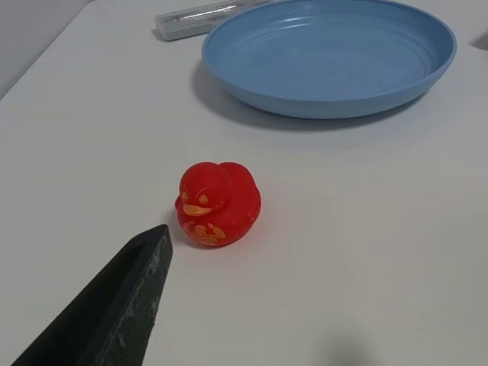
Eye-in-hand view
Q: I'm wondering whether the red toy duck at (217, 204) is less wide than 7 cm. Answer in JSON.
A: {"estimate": true}
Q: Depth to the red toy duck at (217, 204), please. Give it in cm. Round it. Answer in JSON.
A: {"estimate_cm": 23}
